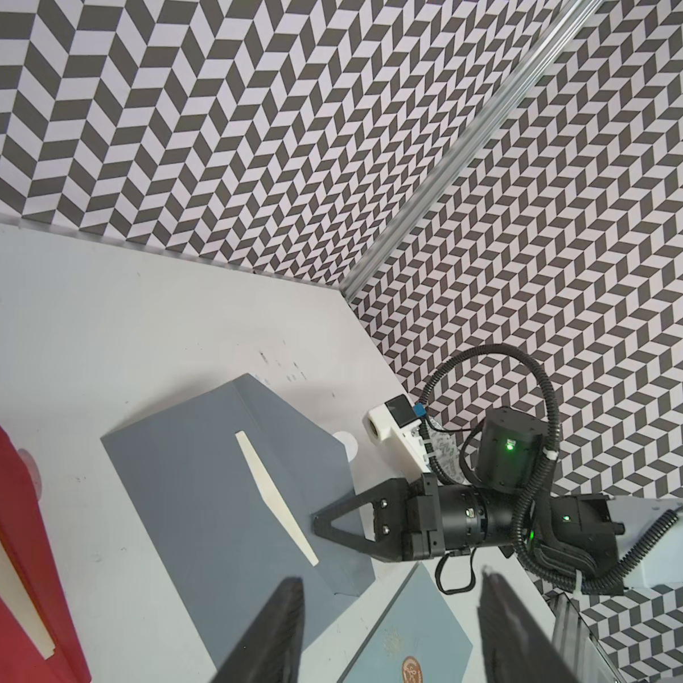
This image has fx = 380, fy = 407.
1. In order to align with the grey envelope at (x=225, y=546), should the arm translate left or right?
I'm going with left.
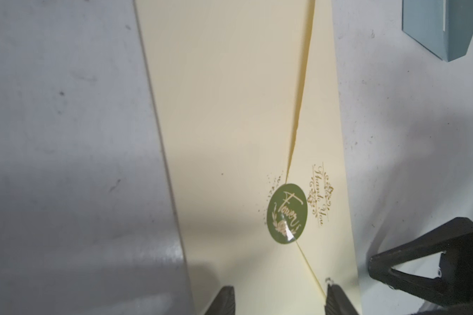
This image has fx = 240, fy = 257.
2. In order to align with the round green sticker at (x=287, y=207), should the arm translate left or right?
I'm going with right.
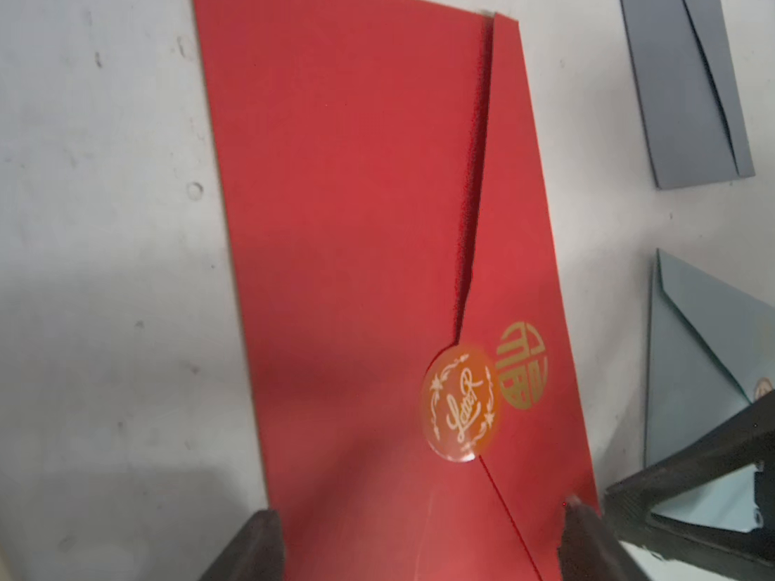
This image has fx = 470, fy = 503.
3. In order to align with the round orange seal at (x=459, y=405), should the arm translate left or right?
I'm going with right.
